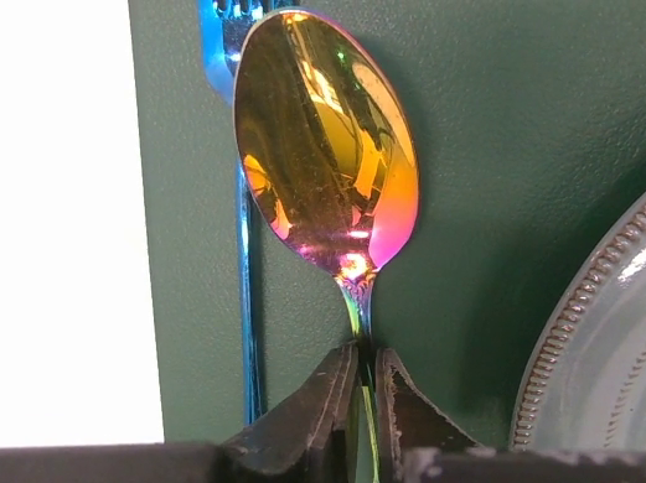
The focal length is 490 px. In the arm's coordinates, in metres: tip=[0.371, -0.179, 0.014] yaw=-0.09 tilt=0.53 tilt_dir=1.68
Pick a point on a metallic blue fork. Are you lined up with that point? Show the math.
Metallic blue fork: pixel (228, 34)
Going straight down, the gripper lands at: (372, 354)
Error right in the picture ≈ -0.033 m
Error up in the picture ≈ 0.087 m
Picture right, in the arm's axes = (cos(yaw), sin(yaw)) = (cos(-0.09), sin(-0.09)) = (0.996, -0.090)
Picture up, in the arm's axes = (-sin(yaw), cos(yaw)) = (0.090, 0.996)
Move = error right × picture right + error up × picture up = -0.033 × (0.996, -0.090) + 0.087 × (0.090, 0.996) = (-0.025, 0.090) m
New position = tip + move = (0.371, -0.179) + (-0.025, 0.090) = (0.346, -0.089) m
Length of the move = √((-0.025)² + 0.090²) = 0.093 m
Lined up (within 0.02 m)? 0.093 ≥ 0.02, so no
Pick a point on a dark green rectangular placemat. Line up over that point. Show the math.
Dark green rectangular placemat: pixel (551, 108)
Going straight down, the gripper lands at: (372, 354)
Error right in the picture ≈ 0.045 m
Error up in the picture ≈ 0.070 m
Picture right, in the arm's axes = (cos(yaw), sin(yaw)) = (cos(-0.09), sin(-0.09)) = (0.996, -0.090)
Picture up, in the arm's axes = (-sin(yaw), cos(yaw)) = (0.090, 0.996)
Move = error right × picture right + error up × picture up = 0.045 × (0.996, -0.090) + 0.070 × (0.090, 0.996) = (0.051, 0.066) m
New position = tip + move = (0.371, -0.179) + (0.051, 0.066) = (0.422, -0.113) m
Length of the move = √(0.051² + 0.066²) = 0.083 m
Lined up already (within 0.02 m)? 0.083 ≥ 0.02, so no
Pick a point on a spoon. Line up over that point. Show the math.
Spoon: pixel (323, 133)
Going straight down, the gripper lands at: (372, 354)
Error right in the picture ≈ -0.008 m
Error up in the picture ≈ 0.065 m
Picture right, in the arm's axes = (cos(yaw), sin(yaw)) = (cos(-0.09), sin(-0.09)) = (0.996, -0.090)
Picture up, in the arm's axes = (-sin(yaw), cos(yaw)) = (0.090, 0.996)
Move = error right × picture right + error up × picture up = -0.008 × (0.996, -0.090) + 0.065 × (0.090, 0.996) = (-0.002, 0.065) m
New position = tip + move = (0.371, -0.179) + (-0.002, 0.065) = (0.369, -0.114) m
Length of the move = √((-0.002)² + 0.065²) = 0.065 m
Lined up already (within 0.02 m)? 0.065 ≥ 0.02, so no
